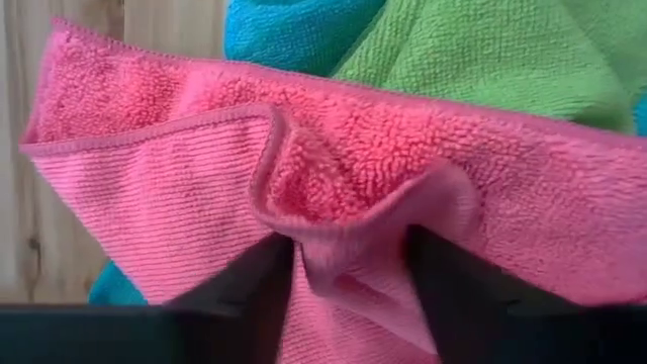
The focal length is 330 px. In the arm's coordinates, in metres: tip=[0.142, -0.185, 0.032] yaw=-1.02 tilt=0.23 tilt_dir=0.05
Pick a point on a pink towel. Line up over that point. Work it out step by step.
Pink towel: pixel (334, 192)
Going straight down, the gripper lands at: (355, 241)
Gap right in the picture ≈ -0.008 m
Gap up in the picture ≈ 0.018 m
Picture right, in the arm's axes = (cos(yaw), sin(yaw)) = (cos(-1.02), sin(-1.02)) = (0.523, -0.852)
Picture up, in the arm's axes = (-sin(yaw), cos(yaw)) = (0.852, 0.523)
Move = gap right · picture right + gap up · picture up = -0.008 · (0.523, -0.852) + 0.018 · (0.852, 0.523) = (0.011, 0.016) m
Target = tip + move = (0.142, -0.185) + (0.011, 0.016) = (0.153, -0.169) m
Distance to move = √(0.011² + 0.016²) = 0.019 m
Already lined up (within 0.02 m)? 0.019 < 0.02, so yes
